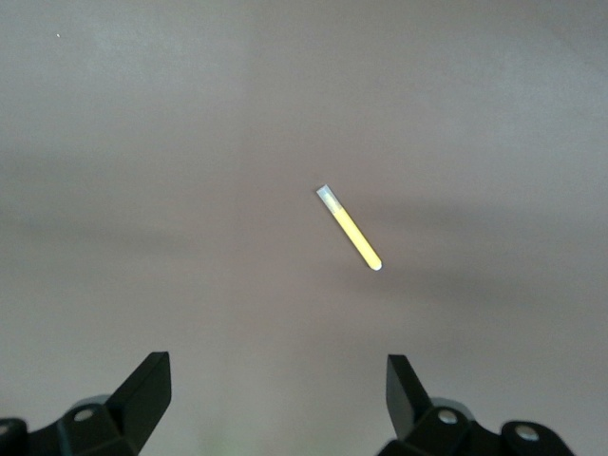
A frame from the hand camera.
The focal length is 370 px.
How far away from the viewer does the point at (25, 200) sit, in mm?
466 mm.
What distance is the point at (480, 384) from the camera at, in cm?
56 cm.
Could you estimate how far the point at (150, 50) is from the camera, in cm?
42 cm.
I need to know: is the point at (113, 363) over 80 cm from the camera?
No.
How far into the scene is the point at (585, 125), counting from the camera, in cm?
45 cm.
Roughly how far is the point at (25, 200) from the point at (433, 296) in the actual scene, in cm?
56 cm.
